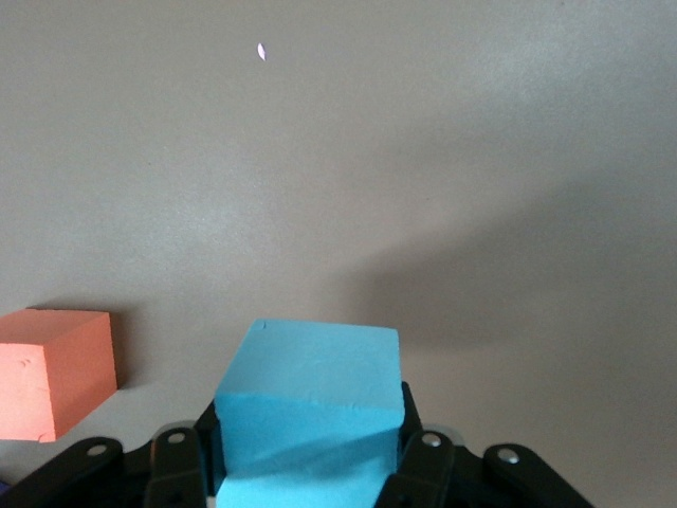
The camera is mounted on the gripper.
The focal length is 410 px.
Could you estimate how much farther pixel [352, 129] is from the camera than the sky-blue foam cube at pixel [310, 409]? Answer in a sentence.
From the viewpoint, pixel [352, 129] is farther than the sky-blue foam cube at pixel [310, 409] by approximately 118 mm.

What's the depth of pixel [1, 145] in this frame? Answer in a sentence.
The depth of pixel [1, 145] is 262 mm.

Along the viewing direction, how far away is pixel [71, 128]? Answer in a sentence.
The camera sees pixel [71, 128] at a depth of 258 mm.

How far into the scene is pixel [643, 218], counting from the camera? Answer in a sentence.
From where the picture was taken, pixel [643, 218] is about 250 mm away.

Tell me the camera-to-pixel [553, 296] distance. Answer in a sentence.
Pixel [553, 296] has a depth from the camera of 261 mm.

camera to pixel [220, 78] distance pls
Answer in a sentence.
Pixel [220, 78] lies at roughly 248 mm from the camera.

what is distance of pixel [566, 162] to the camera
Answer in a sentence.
The distance from the camera to pixel [566, 162] is 246 mm.

